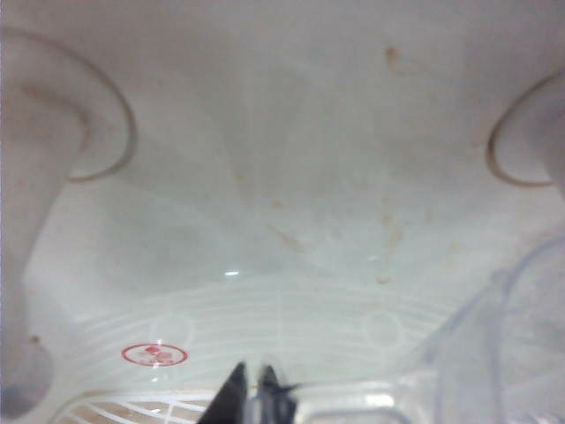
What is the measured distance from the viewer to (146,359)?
0.163 metres

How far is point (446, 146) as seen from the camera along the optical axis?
8.4 cm

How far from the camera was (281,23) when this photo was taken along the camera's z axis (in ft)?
0.206

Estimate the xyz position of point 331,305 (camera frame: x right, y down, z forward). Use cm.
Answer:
(1.4, 3.1, 13.7)

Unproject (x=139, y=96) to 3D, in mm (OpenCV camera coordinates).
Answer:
(-27, -21, 71)

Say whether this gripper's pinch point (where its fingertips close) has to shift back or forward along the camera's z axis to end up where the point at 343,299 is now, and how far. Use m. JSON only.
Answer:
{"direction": "forward", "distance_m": 0.039}

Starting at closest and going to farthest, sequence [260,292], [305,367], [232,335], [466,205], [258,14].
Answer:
[258,14]
[466,205]
[260,292]
[232,335]
[305,367]

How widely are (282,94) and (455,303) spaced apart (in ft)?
0.337

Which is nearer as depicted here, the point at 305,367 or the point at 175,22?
the point at 175,22

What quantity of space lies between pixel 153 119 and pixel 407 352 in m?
0.144

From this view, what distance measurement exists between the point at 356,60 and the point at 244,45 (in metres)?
0.019

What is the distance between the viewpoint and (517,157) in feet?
0.285

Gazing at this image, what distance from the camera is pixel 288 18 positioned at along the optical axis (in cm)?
6.2

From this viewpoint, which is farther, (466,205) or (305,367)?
(305,367)

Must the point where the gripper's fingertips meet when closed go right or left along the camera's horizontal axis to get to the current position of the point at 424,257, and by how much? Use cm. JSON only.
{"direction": "right", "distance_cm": 4.8}

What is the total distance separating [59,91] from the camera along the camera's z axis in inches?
2.71

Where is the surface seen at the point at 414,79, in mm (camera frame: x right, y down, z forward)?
(22, -24, 71)

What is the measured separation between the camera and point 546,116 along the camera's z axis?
77mm

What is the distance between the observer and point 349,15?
6.2cm

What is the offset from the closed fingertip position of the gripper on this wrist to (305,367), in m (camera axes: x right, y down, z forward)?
(0.016, 0.032, 0.088)

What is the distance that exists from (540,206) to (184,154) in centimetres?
8.7

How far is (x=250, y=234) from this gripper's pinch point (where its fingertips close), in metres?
0.034

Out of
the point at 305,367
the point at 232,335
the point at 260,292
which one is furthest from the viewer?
the point at 305,367

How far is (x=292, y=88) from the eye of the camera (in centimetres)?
7.2

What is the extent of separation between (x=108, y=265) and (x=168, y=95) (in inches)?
2.33

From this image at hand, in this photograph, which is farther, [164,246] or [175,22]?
[164,246]

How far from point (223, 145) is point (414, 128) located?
1.50 inches
